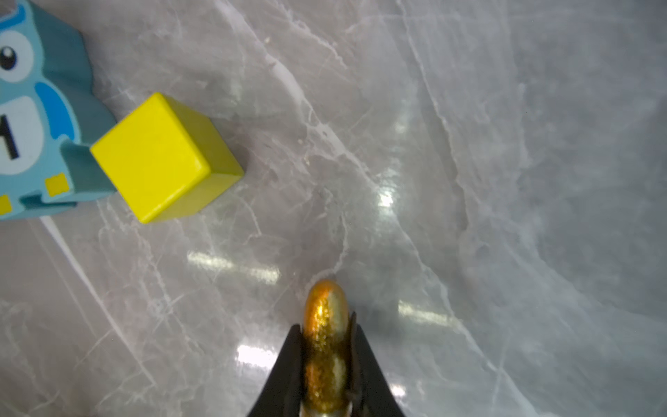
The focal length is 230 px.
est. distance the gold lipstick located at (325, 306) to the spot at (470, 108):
9.6 cm.
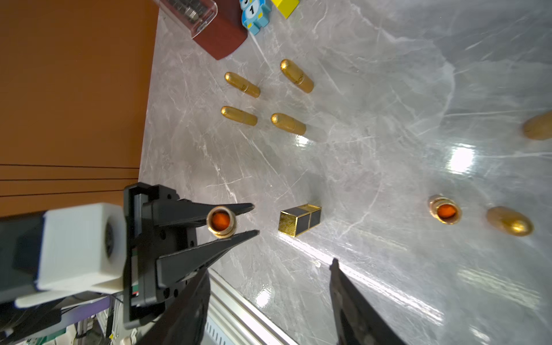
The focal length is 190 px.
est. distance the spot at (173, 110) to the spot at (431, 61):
54.5 cm.
